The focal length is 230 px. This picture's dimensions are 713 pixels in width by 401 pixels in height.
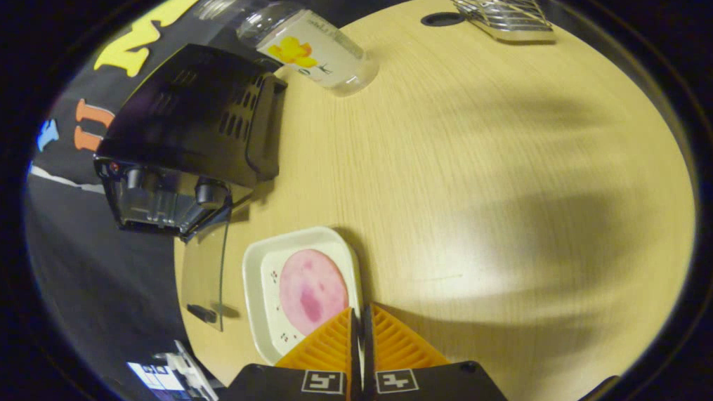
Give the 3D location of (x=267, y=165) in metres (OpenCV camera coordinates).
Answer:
(-0.091, -0.043, 0.218)

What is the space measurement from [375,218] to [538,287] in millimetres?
111

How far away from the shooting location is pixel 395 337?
9.3 cm

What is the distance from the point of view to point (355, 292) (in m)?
0.127

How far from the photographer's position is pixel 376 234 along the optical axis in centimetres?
14.3

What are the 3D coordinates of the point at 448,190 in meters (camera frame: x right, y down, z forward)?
(0.052, -0.007, 0.121)

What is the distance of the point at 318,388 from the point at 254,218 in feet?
0.739

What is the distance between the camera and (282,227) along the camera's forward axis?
205 mm

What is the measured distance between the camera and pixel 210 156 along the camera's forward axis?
0.547 feet

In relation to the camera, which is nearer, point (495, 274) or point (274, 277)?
point (495, 274)

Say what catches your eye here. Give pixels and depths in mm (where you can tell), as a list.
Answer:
- wire rack (493,2)
- clear bottle (307,37)
- oven (187,132): 152 mm
- white square plate (265,290): 194 mm

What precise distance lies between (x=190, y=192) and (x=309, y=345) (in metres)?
0.194

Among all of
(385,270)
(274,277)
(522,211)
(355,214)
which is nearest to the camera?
(522,211)

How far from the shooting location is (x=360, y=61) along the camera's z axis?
0.524 ft

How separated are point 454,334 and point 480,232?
67 millimetres

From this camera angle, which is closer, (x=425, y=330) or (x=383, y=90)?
(x=425, y=330)

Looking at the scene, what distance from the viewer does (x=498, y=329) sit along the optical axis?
8.3 cm

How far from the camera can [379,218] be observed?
0.473 feet
